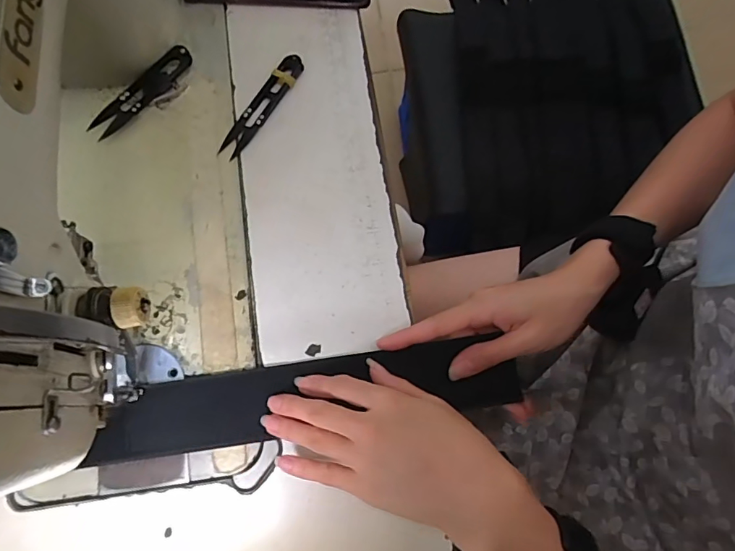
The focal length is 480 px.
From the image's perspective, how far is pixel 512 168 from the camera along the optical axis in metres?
0.853

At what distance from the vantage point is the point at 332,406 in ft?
1.022

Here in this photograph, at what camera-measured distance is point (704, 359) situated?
13.07 inches

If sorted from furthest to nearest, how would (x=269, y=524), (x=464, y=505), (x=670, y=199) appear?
(x=670, y=199) > (x=269, y=524) > (x=464, y=505)

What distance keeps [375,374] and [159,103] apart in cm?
28.7

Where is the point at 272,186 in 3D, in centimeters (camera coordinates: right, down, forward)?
(-7.7, -7.2, 38.6)

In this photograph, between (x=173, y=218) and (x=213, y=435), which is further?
(x=173, y=218)

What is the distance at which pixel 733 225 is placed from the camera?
0.985 ft

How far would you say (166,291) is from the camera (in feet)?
1.202

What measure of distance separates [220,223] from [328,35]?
7.55 inches

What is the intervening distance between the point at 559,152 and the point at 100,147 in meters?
0.729

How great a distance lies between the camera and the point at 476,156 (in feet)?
2.834

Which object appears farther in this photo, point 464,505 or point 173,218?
point 173,218

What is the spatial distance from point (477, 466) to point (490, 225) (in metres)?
0.631

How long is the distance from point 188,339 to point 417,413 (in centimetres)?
18.1

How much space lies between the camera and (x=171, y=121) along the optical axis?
0.400 metres

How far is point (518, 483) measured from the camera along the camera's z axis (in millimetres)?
263

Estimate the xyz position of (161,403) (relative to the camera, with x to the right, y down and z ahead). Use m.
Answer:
(-0.146, 0.091, 0.341)

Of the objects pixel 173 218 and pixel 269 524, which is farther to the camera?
pixel 173 218

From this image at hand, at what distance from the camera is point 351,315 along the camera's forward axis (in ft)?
1.180

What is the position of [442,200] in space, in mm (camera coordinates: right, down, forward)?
(132, -132, 849)

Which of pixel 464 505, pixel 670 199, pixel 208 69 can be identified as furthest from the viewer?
pixel 208 69

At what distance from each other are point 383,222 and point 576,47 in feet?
2.311
